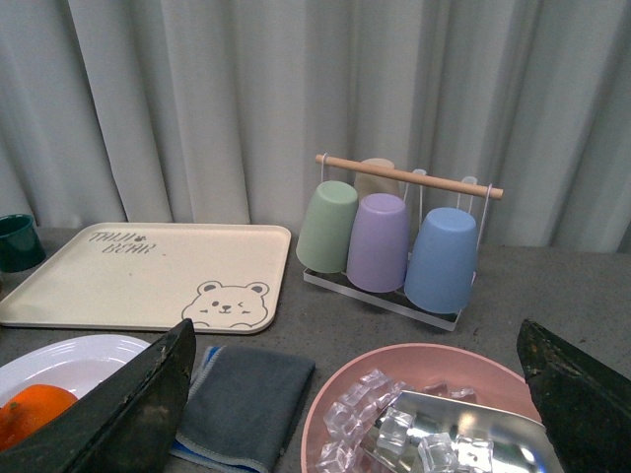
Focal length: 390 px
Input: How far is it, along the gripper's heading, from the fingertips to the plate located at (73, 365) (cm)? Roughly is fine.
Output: About 22 cm.
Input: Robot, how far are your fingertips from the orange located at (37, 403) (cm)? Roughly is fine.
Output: About 34 cm.
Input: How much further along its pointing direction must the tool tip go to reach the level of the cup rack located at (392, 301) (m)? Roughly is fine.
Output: About 0.35 m.
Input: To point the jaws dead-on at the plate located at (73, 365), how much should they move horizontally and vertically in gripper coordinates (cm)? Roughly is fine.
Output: Left 27 cm, then down 26 cm.
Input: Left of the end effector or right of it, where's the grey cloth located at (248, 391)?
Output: Left.
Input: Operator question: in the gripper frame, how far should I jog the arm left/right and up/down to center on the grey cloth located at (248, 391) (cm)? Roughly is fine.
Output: Left 8 cm, then down 27 cm.
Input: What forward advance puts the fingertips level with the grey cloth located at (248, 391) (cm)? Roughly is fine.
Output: About 19 cm.
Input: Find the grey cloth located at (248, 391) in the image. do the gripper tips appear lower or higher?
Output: Higher.
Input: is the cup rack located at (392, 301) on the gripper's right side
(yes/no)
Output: Yes.
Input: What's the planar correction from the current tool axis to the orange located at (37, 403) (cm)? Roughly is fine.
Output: Left 23 cm, then down 20 cm.
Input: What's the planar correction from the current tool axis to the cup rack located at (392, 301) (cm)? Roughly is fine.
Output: Right 10 cm, then down 27 cm.
